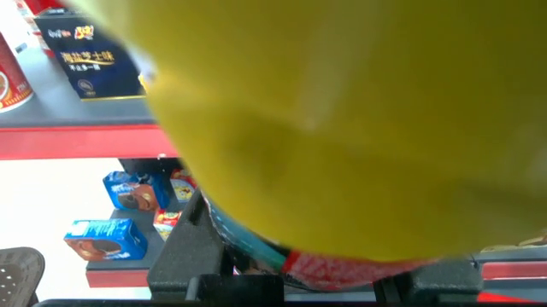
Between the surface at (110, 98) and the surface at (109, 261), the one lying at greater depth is the surface at (109, 261).
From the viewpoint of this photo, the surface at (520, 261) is 61cm away.
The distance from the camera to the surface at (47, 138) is 34cm.
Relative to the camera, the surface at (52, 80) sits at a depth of 39cm.
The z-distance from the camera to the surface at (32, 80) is 39cm.
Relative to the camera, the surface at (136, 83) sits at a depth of 35cm.
